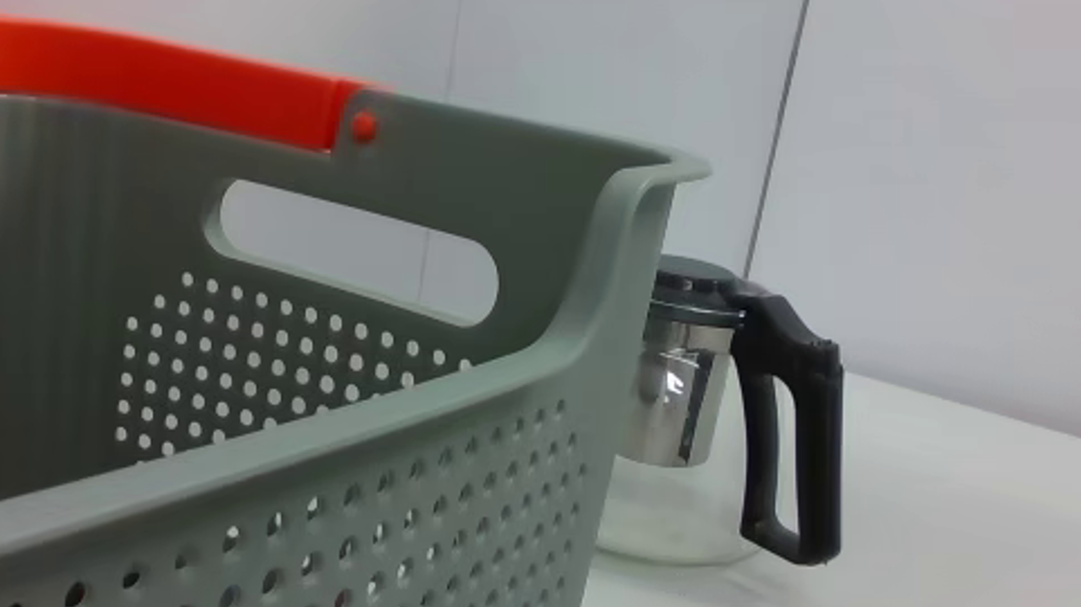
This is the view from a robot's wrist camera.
The black handle at pixel (776, 345) has a depth from the camera of 21.7 inches.
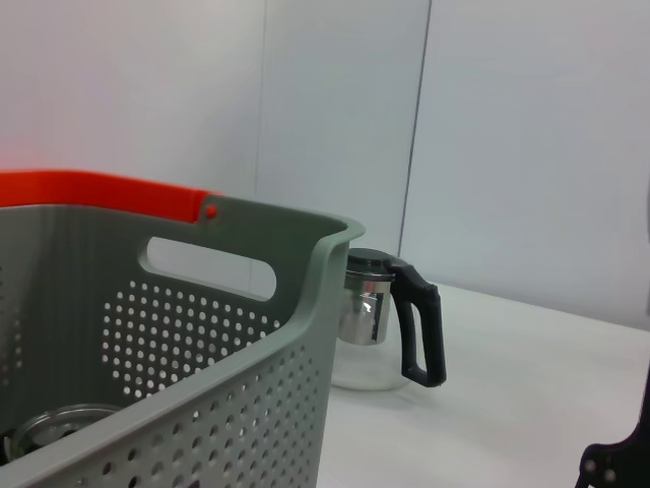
The black handle at pixel (409, 289) has a depth from the camera of 21.6 inches.
